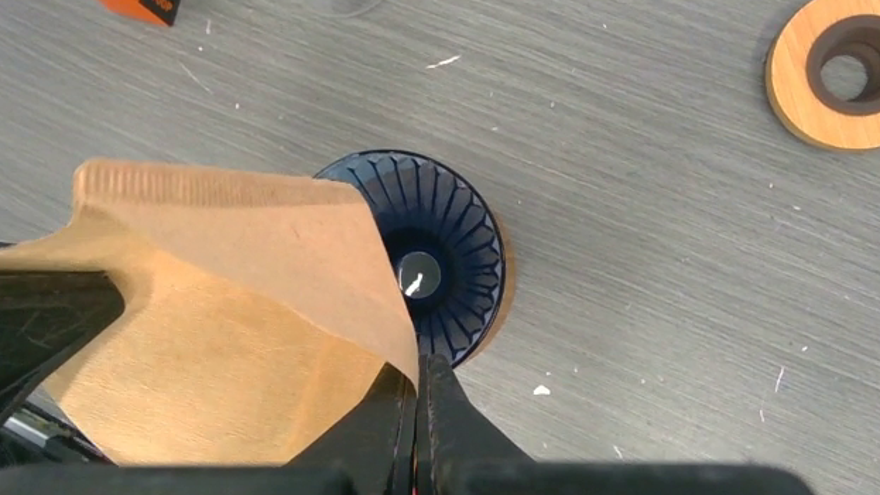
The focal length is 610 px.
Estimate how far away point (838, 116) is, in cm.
36.9
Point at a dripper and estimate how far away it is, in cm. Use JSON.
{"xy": [449, 263], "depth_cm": 29.9}
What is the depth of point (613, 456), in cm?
41.4
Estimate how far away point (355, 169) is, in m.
0.249
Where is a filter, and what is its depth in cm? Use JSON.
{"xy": [233, 311], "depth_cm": 16.4}
